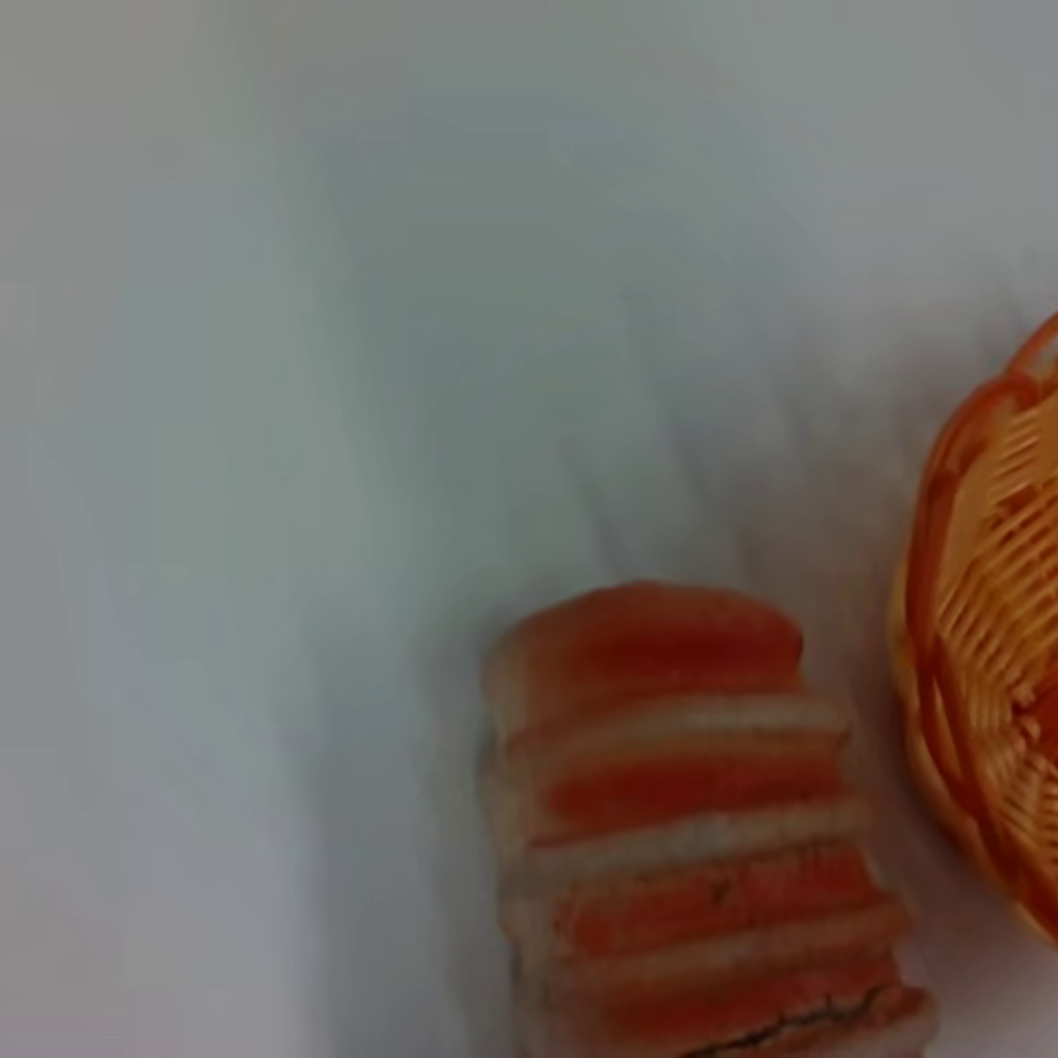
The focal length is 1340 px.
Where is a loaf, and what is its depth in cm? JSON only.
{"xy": [695, 858], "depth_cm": 18.4}
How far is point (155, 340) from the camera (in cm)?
22.6
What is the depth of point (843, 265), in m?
0.29
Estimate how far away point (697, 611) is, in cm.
20.3
